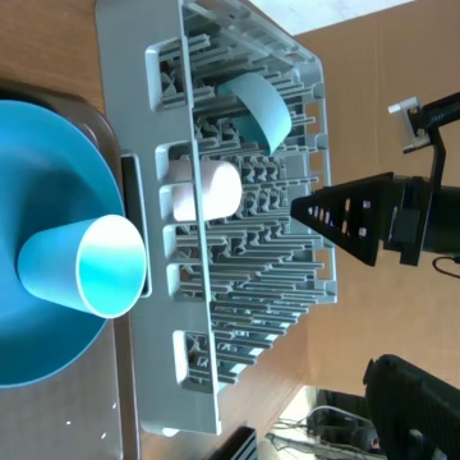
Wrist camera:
What lateral correction lines the TCP up with the blue plate near (3,176) in inches?
5.5 in to the left, roughly.
Given the gripper's current pointing direction, how far ahead of the fingertips is the blue plate near (3,176) in inches?
I'd say 9.7 in.
